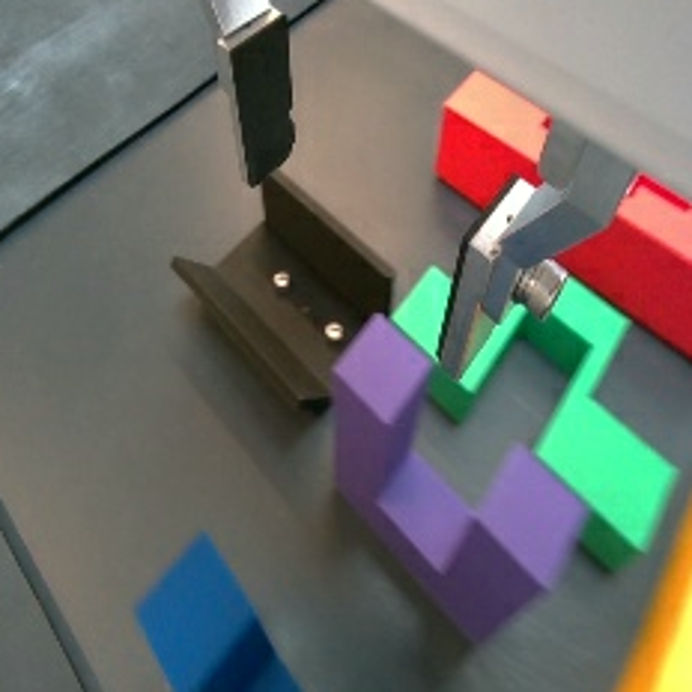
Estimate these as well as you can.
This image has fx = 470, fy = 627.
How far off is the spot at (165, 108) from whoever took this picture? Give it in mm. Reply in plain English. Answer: In camera coordinates, the spot at (165, 108) has a depth of 419 millimeters.
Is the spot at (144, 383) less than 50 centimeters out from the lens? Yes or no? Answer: yes
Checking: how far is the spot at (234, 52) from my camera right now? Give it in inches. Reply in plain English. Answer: The estimated depth of the spot at (234, 52) from the camera is 5.1 inches.
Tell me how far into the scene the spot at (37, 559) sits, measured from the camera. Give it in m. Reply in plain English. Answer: From the viewpoint of this photo, the spot at (37, 559) is 0.256 meters away.
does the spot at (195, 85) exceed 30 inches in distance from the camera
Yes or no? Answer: no
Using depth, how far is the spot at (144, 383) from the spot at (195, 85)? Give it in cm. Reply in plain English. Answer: The spot at (144, 383) and the spot at (195, 85) sit about 24.2 centimeters from each other.
